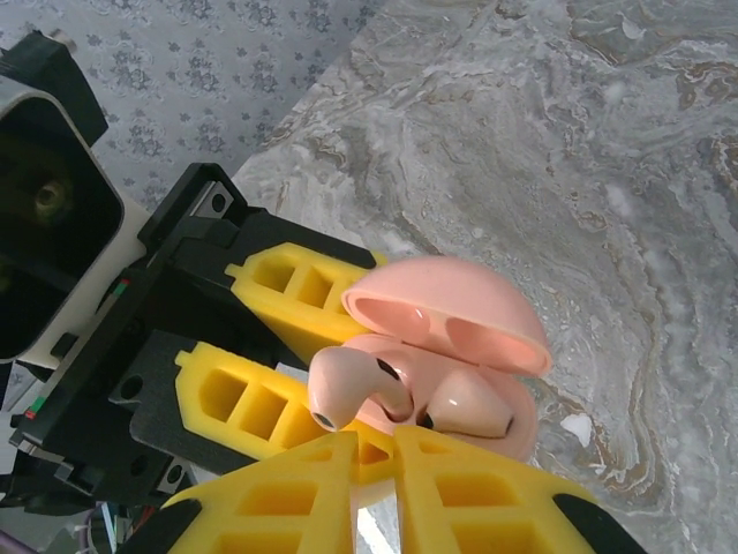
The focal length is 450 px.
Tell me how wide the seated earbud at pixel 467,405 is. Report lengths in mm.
about 16 mm

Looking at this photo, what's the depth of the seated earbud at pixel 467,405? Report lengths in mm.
about 90 mm

